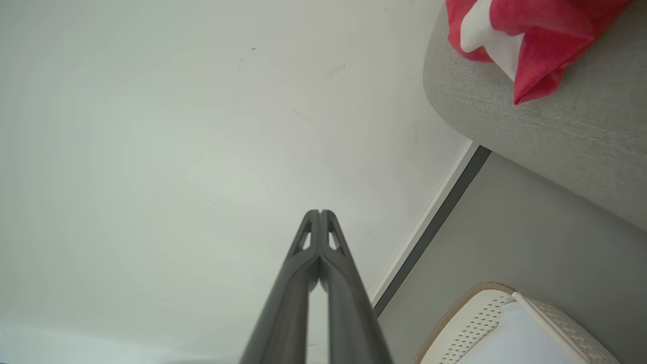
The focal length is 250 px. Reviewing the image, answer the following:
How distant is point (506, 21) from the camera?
13.6 cm

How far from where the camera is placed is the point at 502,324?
411mm

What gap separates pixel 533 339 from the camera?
1.176 feet

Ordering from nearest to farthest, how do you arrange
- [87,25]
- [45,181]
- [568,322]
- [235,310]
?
[568,322], [87,25], [45,181], [235,310]

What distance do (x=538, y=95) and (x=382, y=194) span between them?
0.461 m

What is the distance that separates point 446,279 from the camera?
63.9cm

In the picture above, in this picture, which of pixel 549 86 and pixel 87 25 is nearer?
pixel 549 86

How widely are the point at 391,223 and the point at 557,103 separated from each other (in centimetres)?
52.1

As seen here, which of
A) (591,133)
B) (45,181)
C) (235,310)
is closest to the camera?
(591,133)

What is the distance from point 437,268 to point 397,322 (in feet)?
0.779

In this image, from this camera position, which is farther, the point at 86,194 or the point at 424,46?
the point at 86,194

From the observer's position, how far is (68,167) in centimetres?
53.0

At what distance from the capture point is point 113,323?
0.783m

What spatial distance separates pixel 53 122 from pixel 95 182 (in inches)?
5.63

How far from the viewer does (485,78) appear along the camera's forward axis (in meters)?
0.239

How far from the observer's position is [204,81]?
1.564 feet

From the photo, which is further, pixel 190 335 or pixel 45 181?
pixel 190 335

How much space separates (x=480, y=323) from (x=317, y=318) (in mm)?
501

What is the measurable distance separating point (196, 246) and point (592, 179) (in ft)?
2.431

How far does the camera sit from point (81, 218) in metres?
0.592

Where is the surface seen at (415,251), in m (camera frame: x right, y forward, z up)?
(0.275, 0.719, -0.144)

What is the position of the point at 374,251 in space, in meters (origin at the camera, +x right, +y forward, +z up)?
(0.154, 0.717, -0.144)

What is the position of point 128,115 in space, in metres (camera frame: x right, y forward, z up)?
(-0.397, 0.494, 0.178)
